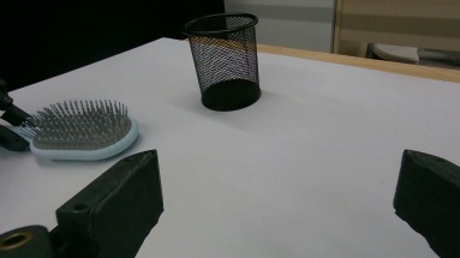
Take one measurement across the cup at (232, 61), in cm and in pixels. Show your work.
Real span ≈ 7.6 cm
Endpoints: (193, 63), (257, 61)
Span in the image = √((257 − 193)² + (63 − 61)²) = 64 px
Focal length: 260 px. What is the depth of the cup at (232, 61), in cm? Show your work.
Depth = focal length × real span / span in the image = 260 × 7.6 / 64 = 30.9 cm
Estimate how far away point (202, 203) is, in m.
0.214
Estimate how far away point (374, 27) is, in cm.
128.3
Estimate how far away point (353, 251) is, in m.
0.168
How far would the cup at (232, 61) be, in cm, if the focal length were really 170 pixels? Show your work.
Depth = focal length × real span / span in the image = 170 × 7.6 / 64 = 20.2 cm
